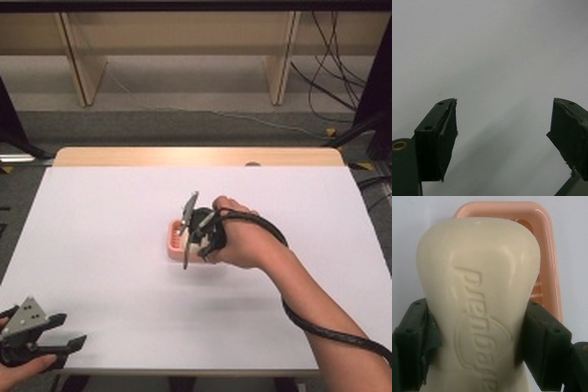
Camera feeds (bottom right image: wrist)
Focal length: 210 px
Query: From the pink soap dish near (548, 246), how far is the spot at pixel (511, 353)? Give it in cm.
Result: Approximately 13.1 centimeters.
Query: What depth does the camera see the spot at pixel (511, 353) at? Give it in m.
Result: 0.084 meters.
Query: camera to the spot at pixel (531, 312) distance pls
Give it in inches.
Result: It's 3.5 inches away.
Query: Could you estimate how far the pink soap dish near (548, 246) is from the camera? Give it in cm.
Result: The camera is 19.1 centimeters from the pink soap dish near (548, 246).
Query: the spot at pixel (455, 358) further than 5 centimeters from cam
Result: yes
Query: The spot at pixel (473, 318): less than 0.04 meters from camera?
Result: no
